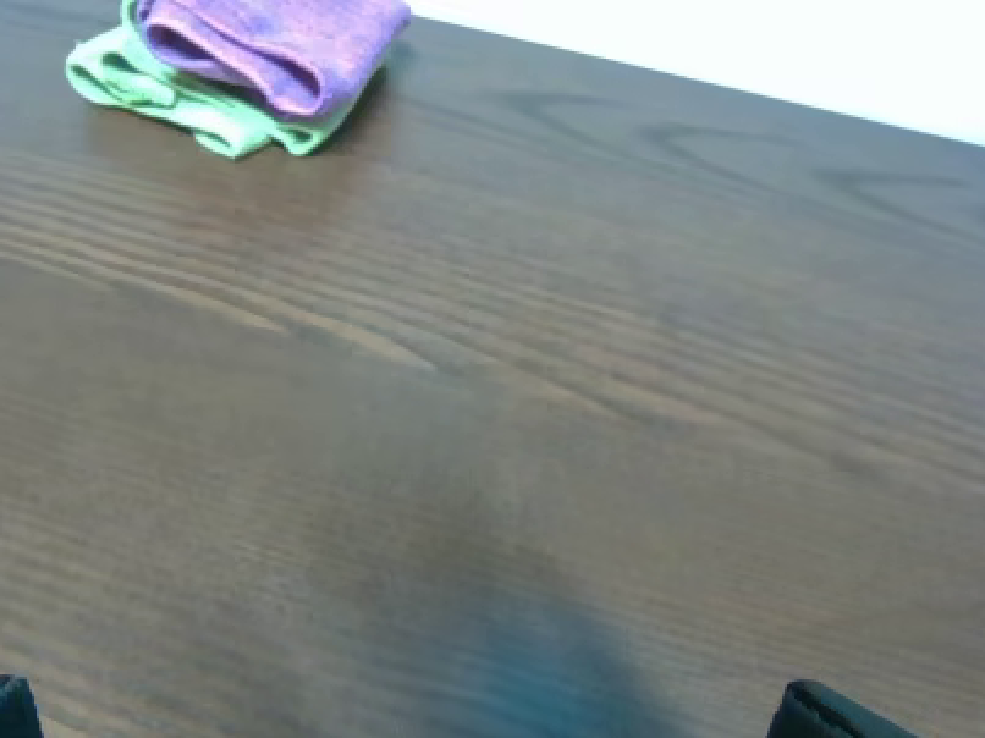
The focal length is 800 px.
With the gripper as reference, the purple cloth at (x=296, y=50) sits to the left.
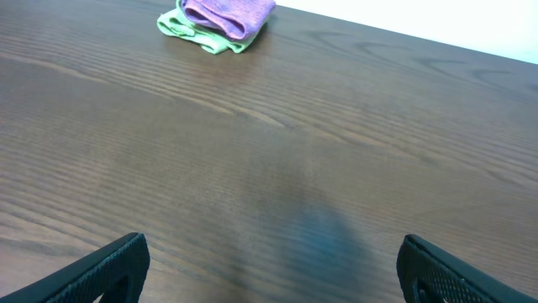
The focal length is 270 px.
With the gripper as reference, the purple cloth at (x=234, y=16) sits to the left.
